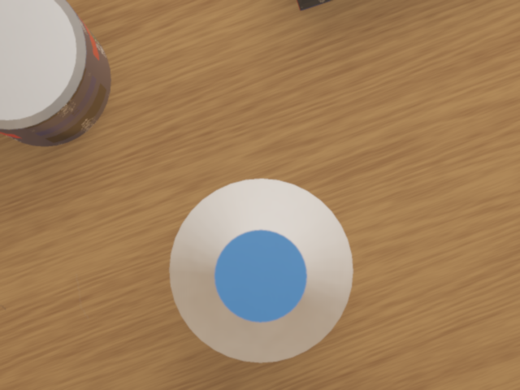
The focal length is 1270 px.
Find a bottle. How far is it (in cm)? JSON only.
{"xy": [261, 270], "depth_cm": 41.3}
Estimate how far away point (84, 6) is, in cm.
72.0
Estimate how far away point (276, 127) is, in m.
0.717
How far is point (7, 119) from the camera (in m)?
0.607
